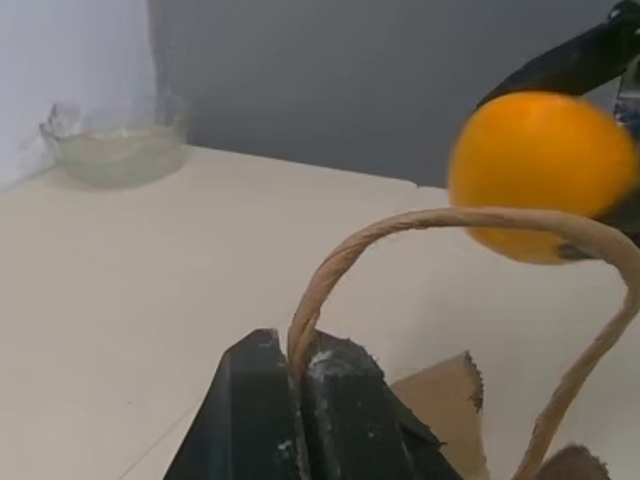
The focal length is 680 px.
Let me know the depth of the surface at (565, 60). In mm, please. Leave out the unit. 223
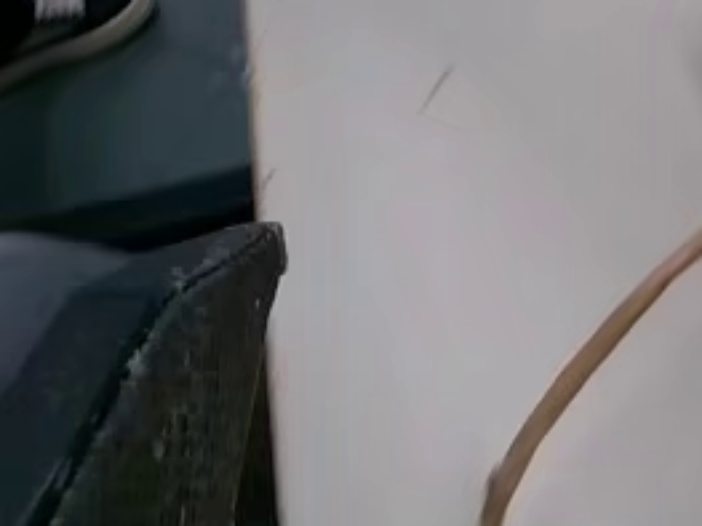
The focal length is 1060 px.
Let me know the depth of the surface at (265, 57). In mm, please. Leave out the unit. 252
